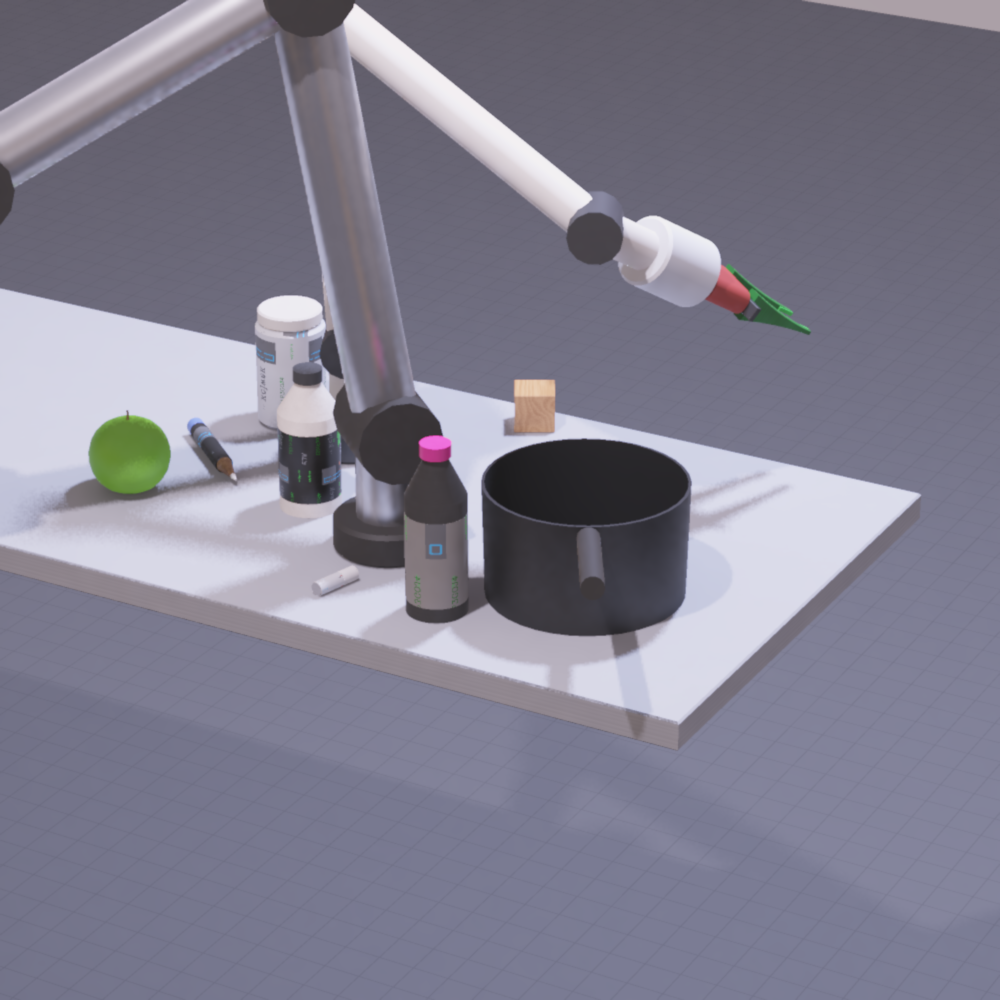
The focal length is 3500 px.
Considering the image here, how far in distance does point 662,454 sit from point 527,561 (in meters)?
0.199

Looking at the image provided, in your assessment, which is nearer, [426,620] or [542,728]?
[426,620]

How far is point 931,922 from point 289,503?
52.50 inches

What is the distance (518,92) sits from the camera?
7.446m

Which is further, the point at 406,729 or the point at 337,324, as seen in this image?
the point at 406,729

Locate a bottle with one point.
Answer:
[308,447]

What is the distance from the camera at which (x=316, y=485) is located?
349.0cm

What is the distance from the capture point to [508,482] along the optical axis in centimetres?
337.9

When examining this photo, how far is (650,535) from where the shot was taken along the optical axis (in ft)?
10.647

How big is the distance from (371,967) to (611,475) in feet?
3.821

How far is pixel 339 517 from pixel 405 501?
176mm

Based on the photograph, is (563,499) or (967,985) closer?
(563,499)

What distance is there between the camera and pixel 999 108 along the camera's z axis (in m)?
7.350

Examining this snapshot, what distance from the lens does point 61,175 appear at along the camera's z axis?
6979mm

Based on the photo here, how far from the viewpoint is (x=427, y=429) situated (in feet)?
11.015

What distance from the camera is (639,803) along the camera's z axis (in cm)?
473.2

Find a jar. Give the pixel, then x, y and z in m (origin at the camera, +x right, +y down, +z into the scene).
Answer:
(284, 347), at (-0.225, -0.159, 3.648)

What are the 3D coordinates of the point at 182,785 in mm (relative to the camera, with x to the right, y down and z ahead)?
(-434, 390, 4777)

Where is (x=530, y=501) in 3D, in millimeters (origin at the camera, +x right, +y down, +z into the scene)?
(30, 1, 3407)
